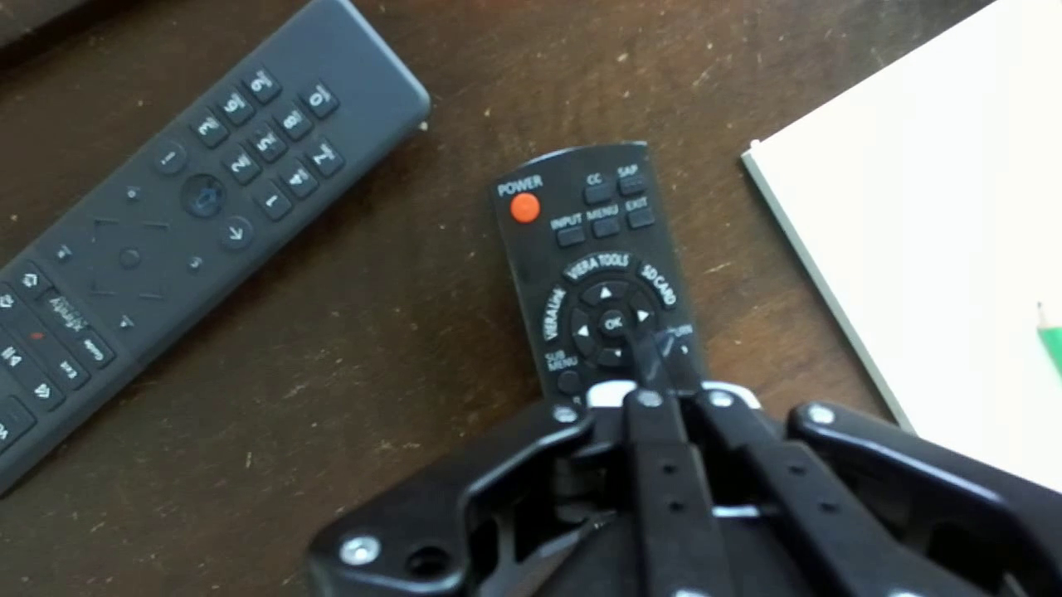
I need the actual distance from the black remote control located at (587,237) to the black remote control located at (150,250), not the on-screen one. Roughly 12.1 cm.
